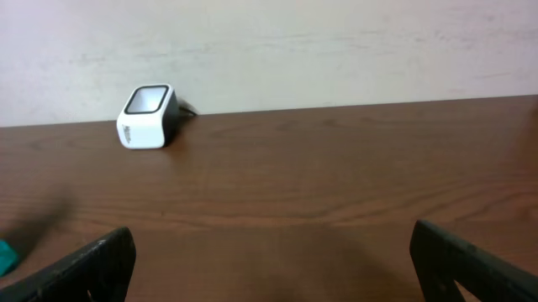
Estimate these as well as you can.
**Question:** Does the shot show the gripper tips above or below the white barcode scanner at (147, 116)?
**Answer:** below

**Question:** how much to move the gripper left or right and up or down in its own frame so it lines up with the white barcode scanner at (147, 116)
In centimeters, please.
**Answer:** left 20.9 centimeters, down 7.1 centimeters

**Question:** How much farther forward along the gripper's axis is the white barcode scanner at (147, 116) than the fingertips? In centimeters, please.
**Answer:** around 37.9 centimeters

